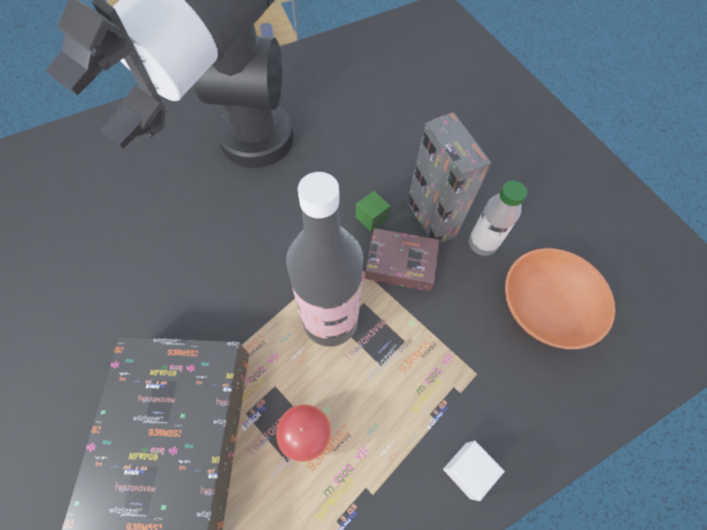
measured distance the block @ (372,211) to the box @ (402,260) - 8.7cm.
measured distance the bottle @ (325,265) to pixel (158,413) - 26.8cm.
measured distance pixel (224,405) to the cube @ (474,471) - 28.6cm.
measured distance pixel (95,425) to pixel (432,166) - 49.7cm.
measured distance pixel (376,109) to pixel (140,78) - 50.9cm.
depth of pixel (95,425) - 46.0cm.
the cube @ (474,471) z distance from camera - 46.5cm.
